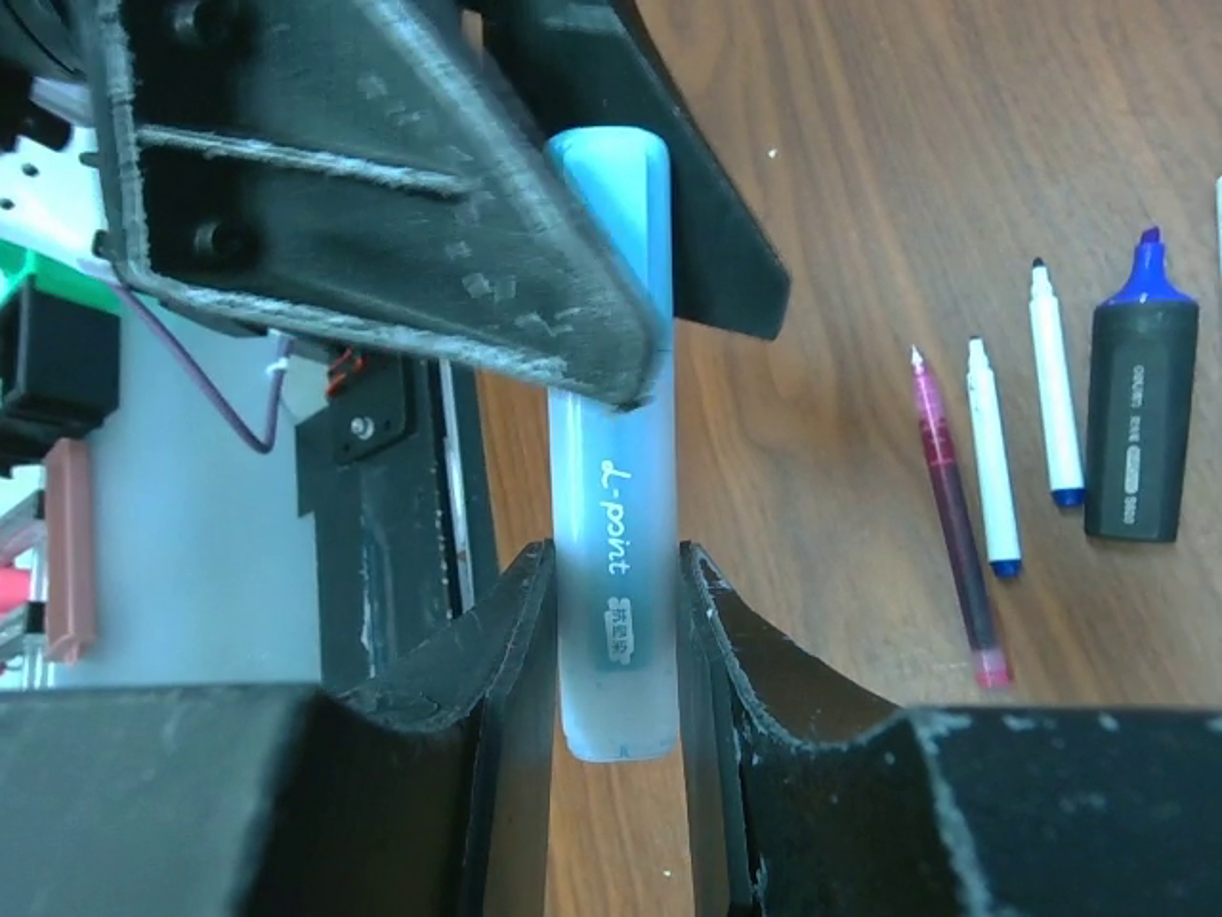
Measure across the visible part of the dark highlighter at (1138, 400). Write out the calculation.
True span ≈ 10.0 cm
Opposite edges: (1127, 539), (1152, 227)
Span in the image = √((1152 − 1127)² + (539 − 227)²) = 313 px
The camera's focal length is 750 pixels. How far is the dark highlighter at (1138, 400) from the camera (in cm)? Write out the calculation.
Distance from the camera = focal length × true span ÷ span in the image = 750 × 10.0 ÷ 313 = 24.0 cm
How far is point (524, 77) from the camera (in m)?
0.148
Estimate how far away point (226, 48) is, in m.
0.110
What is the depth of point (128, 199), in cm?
11.1
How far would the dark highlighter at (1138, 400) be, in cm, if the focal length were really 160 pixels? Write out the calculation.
Distance from the camera = focal length × true span ÷ span in the image = 160 × 10.0 ÷ 313 = 5.1 cm
